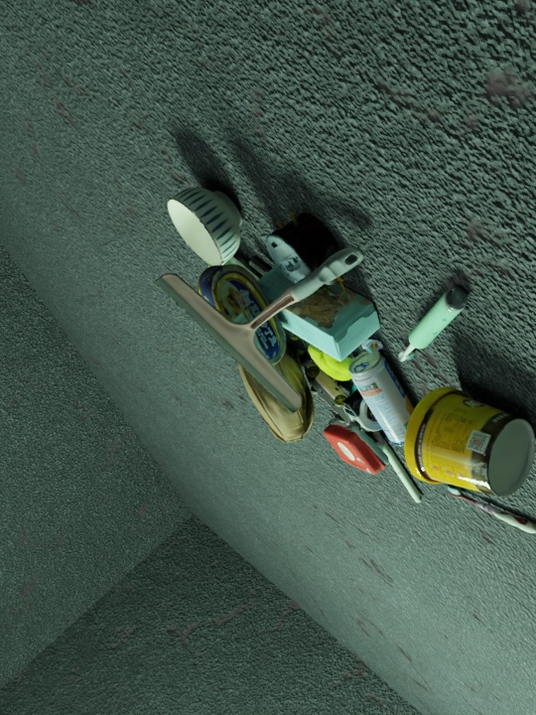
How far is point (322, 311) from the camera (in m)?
1.168
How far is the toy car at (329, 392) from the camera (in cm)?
141.9
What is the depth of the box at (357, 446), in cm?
147.3
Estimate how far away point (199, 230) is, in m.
1.243
